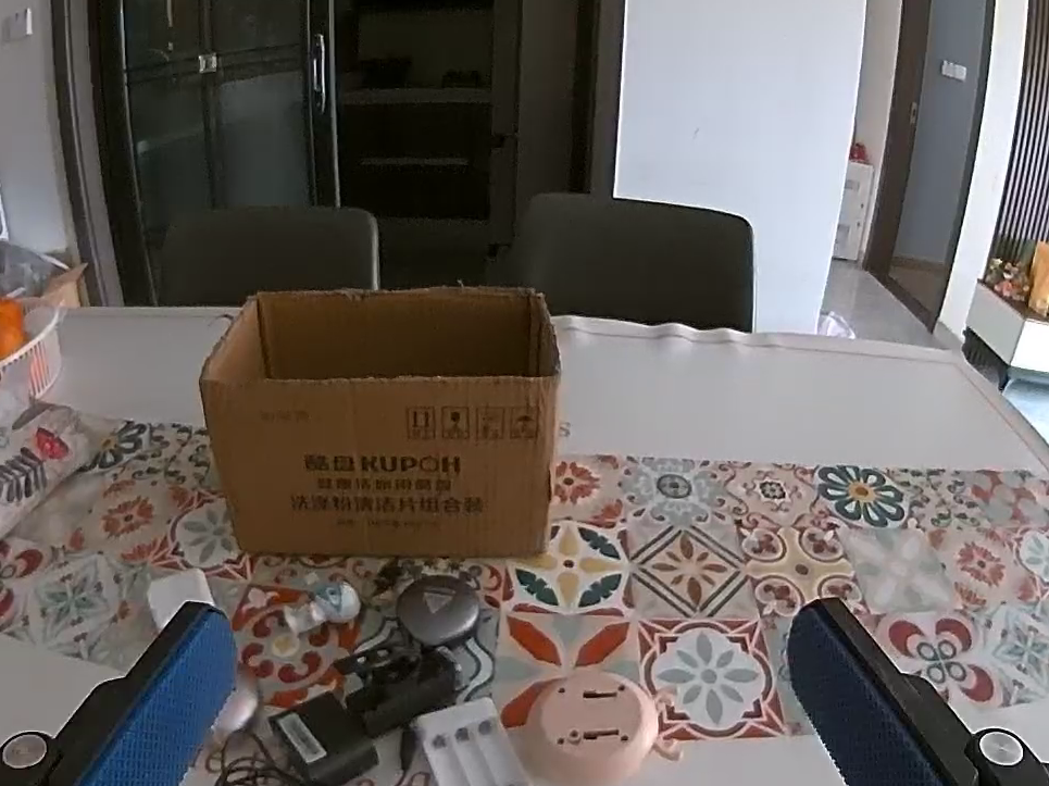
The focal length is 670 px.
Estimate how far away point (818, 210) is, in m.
1.551
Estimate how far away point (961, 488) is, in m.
0.558
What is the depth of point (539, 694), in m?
0.386
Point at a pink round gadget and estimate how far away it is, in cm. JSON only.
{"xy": [592, 727], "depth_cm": 32.9}
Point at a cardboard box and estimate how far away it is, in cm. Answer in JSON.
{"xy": [369, 423], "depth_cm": 41.8}
